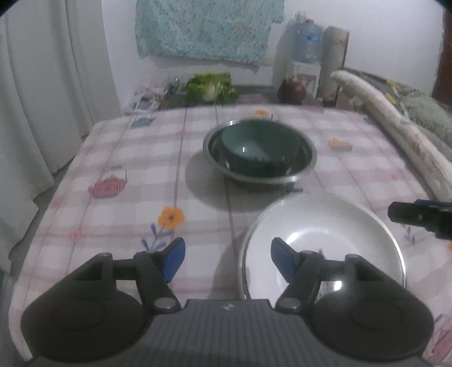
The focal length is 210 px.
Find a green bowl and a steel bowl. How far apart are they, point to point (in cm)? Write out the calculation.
Green bowl: pixel (260, 149), depth ≈ 35.1 cm
Steel bowl: pixel (306, 166), depth ≈ 27.3 cm
Difference in the image plane ≈ 6.5 cm
Depth difference = 35.1 - 27.3 = 7.8 cm
Straight-line distance = √(difference in the image plane² + depth difference²) = √(6.5² + 7.8²) = 10.2 cm
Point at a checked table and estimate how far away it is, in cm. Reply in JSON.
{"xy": [118, 214], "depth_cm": 27.3}
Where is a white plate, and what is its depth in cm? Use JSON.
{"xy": [325, 242], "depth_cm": 23.5}
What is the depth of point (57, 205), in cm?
28.2
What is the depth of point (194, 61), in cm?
173.7
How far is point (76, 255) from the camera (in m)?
0.22
